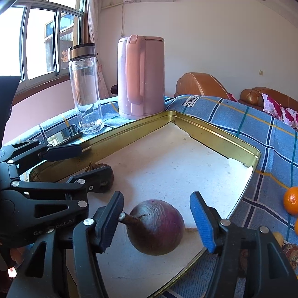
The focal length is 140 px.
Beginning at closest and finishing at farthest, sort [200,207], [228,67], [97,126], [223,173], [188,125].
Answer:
1. [200,207]
2. [223,173]
3. [188,125]
4. [97,126]
5. [228,67]

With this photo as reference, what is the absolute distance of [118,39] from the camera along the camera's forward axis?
5.788 ft

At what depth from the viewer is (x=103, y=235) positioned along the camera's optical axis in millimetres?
64

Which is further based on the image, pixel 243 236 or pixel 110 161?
pixel 110 161

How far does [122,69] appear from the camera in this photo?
1.035ft

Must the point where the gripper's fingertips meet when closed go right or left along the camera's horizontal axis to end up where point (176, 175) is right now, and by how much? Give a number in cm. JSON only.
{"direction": "right", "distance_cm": 3.2}

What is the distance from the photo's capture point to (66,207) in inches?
3.16

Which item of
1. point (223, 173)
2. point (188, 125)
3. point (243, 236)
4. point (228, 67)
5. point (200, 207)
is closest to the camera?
point (243, 236)

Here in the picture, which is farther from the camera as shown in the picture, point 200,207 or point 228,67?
point 228,67

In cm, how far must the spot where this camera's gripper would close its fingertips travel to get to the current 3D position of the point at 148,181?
6.1

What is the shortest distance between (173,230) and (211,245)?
0.125ft

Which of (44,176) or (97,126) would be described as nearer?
(44,176)

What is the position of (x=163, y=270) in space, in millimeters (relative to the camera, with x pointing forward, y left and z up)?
(92, -12, -110)

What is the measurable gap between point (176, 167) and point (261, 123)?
259mm

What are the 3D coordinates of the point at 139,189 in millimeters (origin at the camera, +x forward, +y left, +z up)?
(176, 12, -52)

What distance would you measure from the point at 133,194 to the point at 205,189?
96mm

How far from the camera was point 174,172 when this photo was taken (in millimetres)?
201

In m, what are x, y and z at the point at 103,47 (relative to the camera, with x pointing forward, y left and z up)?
(1.840, 0.785, 1.714)

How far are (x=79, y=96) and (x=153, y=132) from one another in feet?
0.621

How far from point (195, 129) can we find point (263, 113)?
0.711 ft

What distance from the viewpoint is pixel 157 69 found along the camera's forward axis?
0.316m

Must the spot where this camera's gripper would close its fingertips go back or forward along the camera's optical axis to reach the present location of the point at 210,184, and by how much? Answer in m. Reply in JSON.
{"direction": "forward", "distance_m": 0.053}

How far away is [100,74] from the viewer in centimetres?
190.6

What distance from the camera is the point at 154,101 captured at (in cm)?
36.0

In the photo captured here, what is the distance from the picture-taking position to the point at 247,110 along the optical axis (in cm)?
29.4

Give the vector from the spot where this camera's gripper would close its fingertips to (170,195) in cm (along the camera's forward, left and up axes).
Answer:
(4.1, -1.9, -1.4)

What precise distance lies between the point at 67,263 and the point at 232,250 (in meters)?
0.147
